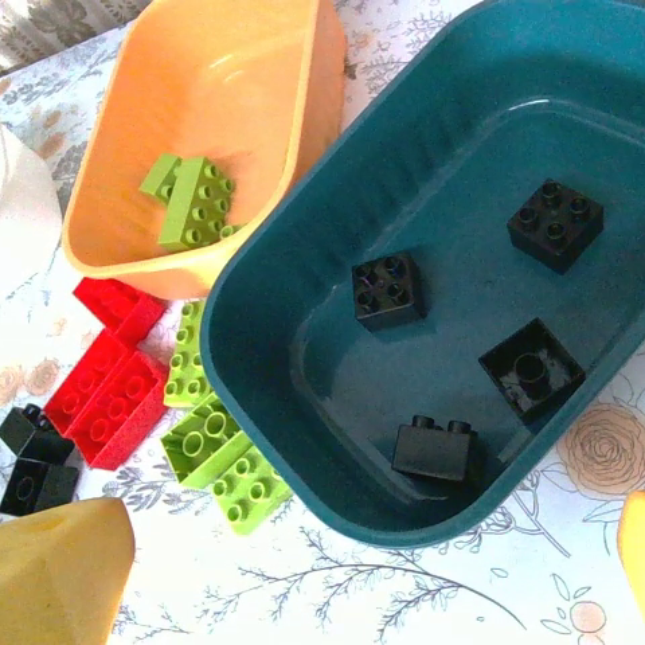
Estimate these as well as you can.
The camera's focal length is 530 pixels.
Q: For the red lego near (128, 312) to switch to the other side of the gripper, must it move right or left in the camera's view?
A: Right
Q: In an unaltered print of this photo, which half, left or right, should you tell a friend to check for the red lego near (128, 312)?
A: Left
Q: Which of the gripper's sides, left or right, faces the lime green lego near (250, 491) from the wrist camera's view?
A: Left
